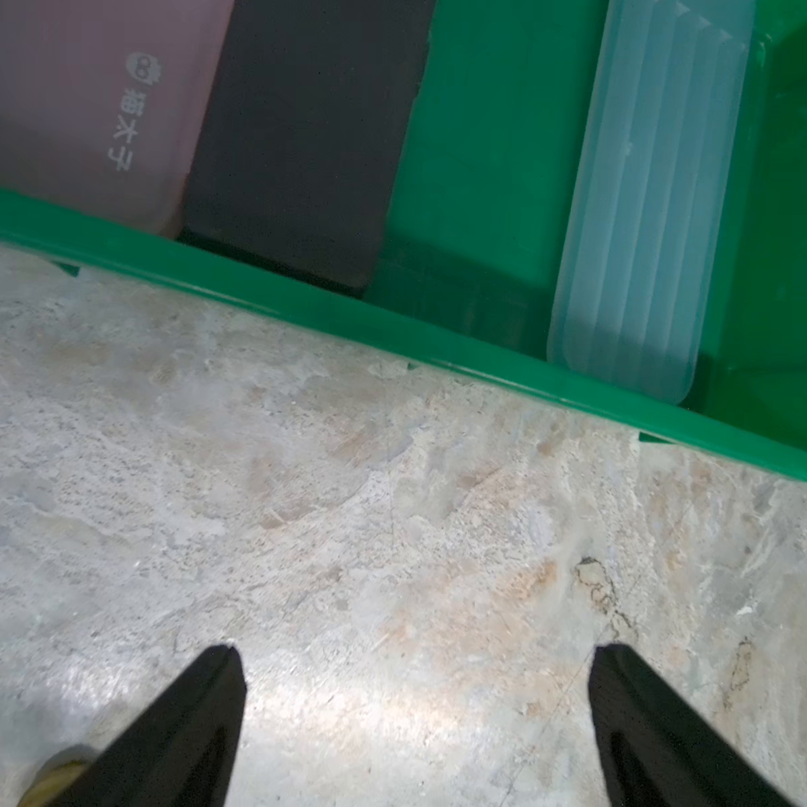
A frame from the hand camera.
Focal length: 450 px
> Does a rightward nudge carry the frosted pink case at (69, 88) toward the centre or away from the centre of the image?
Toward the centre.
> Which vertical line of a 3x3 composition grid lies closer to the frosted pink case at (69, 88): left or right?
Left.
